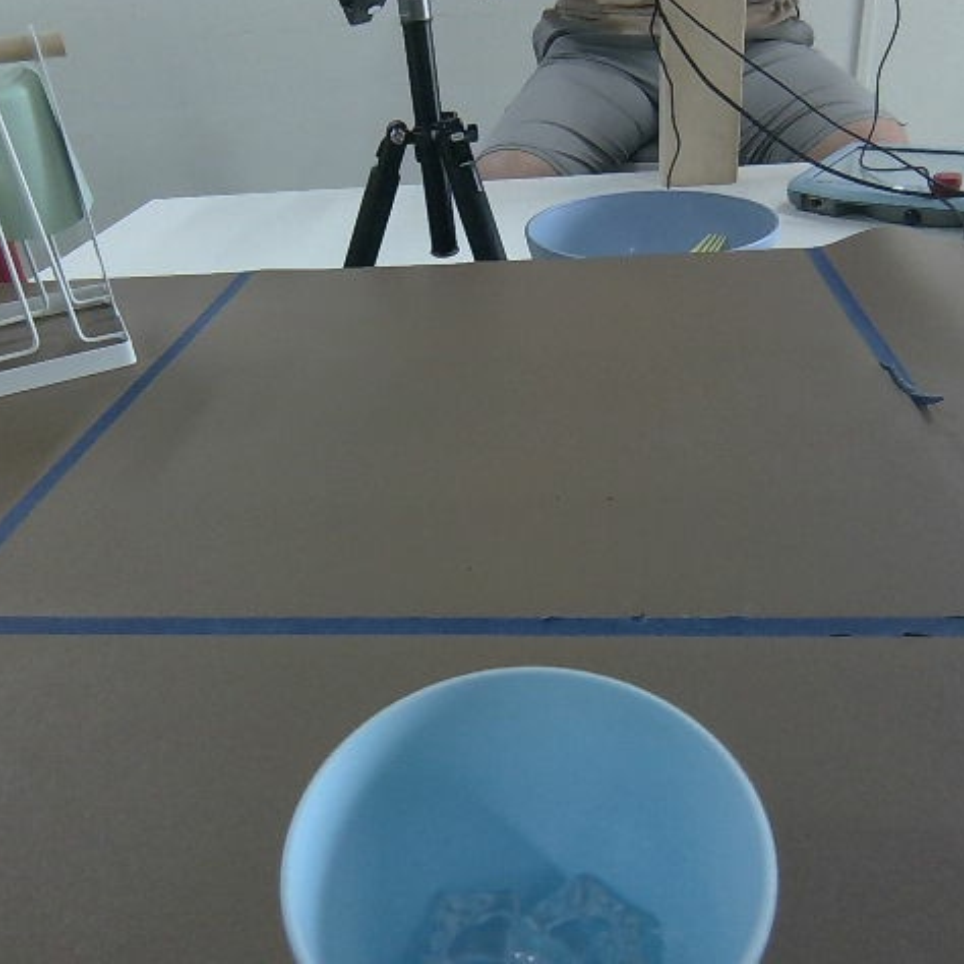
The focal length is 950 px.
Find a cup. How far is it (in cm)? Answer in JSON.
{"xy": [529, 840], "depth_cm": 19.3}
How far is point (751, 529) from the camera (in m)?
0.366
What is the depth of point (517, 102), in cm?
144.5
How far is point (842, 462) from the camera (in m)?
0.403
